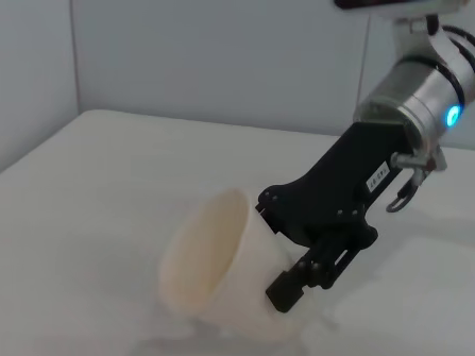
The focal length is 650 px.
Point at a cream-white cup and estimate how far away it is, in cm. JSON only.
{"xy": [235, 273], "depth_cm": 37.3}
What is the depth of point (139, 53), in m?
0.885
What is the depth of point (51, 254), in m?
0.568
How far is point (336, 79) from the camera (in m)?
0.846
